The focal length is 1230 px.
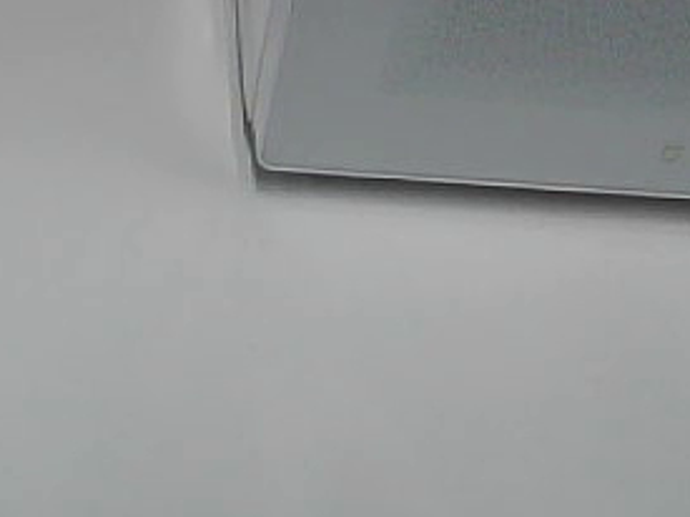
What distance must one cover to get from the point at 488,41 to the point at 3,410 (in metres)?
0.23

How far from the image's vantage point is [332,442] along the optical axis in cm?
45.1

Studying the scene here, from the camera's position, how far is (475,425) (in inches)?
18.48

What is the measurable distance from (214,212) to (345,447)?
13.1cm

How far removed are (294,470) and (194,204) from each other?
0.14 m

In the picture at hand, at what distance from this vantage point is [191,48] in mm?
611

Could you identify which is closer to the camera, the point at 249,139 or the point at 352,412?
the point at 352,412

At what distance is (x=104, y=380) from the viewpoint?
0.45m

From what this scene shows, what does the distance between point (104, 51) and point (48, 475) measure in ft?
0.83

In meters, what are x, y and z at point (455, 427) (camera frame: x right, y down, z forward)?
(0.040, 0.063, 0.467)

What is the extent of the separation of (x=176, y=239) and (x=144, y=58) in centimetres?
12.8

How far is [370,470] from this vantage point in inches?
17.51

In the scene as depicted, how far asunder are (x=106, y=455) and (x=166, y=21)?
0.27 metres

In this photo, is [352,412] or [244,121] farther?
[244,121]

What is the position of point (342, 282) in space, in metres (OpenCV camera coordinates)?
(-0.001, 0.010, 0.511)

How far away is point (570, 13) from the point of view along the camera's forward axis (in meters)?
0.49

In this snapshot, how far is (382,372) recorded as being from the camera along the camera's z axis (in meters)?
0.48

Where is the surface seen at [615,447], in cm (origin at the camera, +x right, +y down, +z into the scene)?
(9.9, 7.0, 47.4)

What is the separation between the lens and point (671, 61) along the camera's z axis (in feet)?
1.70

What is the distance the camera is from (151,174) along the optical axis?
539 mm

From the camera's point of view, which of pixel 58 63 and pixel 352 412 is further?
pixel 58 63
